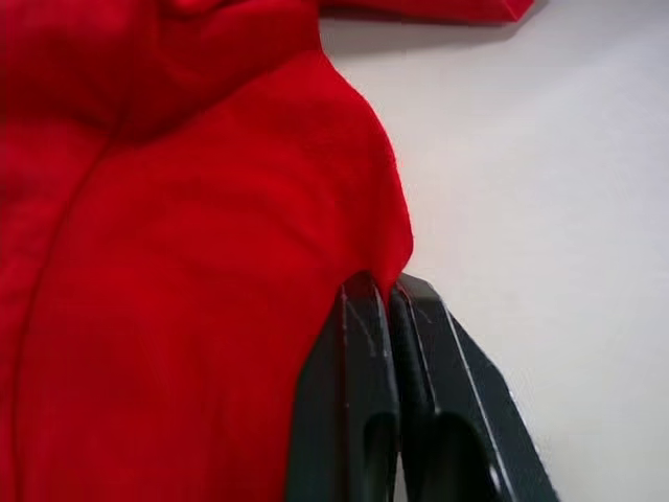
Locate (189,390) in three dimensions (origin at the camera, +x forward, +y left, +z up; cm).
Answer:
(9.6, 3.4, -3.3)

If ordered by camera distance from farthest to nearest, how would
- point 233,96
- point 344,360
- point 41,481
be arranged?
point 233,96 > point 41,481 > point 344,360

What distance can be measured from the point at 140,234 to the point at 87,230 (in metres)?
0.017

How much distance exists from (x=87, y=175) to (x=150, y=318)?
2.27 inches

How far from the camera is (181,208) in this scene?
0.397 ft

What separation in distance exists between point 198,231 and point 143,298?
23 mm

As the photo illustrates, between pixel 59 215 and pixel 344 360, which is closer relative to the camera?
pixel 344 360

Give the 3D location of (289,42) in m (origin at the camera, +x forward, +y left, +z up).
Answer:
(0.128, 0.014, 0.065)

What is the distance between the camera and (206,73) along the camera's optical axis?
12.7cm

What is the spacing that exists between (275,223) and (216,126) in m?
0.042

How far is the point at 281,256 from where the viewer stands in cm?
10.9

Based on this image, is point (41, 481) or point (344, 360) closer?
point (344, 360)

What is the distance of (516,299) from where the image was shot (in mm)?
97

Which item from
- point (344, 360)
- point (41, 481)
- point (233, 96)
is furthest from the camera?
point (233, 96)

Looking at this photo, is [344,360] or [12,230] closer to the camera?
[344,360]

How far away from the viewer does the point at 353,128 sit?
0.115m

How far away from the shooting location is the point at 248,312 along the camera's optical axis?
105mm

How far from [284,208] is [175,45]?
6.5cm

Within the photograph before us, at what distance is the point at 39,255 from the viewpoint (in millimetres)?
119

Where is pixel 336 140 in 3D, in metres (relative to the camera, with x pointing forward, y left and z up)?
(0.115, 0.000, 0.030)

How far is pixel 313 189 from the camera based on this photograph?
0.112 m

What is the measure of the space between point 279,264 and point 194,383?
0.116 ft

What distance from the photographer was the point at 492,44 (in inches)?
5.26
